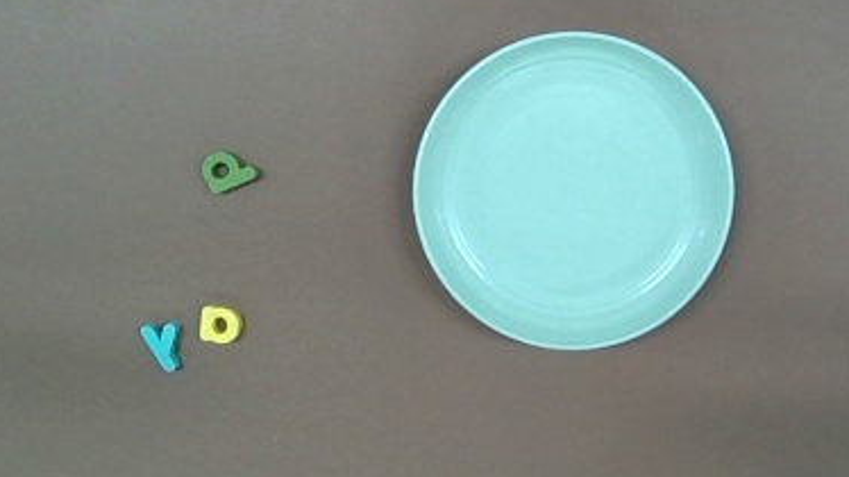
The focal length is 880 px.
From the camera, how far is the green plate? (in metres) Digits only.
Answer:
0.558
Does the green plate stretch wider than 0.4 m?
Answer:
nope
